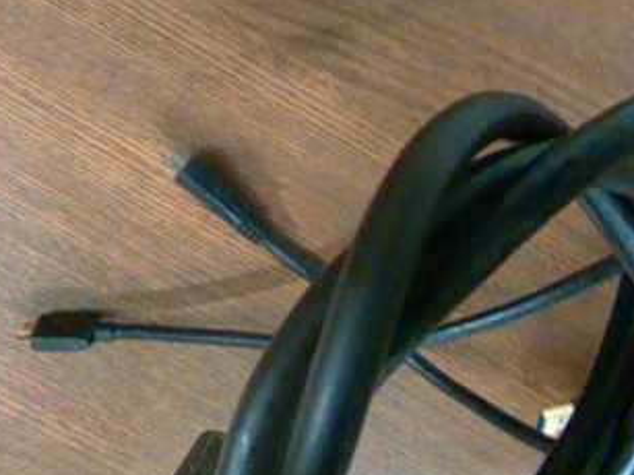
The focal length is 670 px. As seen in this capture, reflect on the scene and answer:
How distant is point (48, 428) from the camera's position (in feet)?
0.817

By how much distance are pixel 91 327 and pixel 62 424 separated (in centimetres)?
4.0

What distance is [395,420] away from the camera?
0.840ft

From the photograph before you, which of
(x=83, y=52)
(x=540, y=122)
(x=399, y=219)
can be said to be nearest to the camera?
(x=399, y=219)

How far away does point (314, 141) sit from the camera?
0.246 m

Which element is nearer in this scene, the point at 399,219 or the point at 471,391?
the point at 399,219

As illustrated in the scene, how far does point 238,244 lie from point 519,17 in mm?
131

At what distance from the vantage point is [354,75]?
0.245 m

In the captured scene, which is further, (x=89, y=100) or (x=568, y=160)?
(x=89, y=100)

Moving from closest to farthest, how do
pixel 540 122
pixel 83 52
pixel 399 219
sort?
1. pixel 399 219
2. pixel 540 122
3. pixel 83 52

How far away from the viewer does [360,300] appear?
0.067 metres

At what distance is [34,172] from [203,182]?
0.206 ft

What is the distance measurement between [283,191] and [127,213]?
59 millimetres

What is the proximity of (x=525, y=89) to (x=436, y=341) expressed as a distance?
98 mm

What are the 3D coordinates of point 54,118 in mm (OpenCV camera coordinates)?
(-96, -44, 239)

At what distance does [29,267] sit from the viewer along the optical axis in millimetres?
243

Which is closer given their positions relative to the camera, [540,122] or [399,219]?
[399,219]

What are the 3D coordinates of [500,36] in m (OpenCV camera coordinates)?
(0.066, -0.073, 0.246)

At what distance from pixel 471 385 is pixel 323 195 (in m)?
0.091

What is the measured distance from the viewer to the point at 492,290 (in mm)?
253

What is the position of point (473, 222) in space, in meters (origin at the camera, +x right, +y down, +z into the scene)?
(0.019, -0.002, 0.081)

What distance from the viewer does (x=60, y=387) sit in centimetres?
24.8

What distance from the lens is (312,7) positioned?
242 millimetres
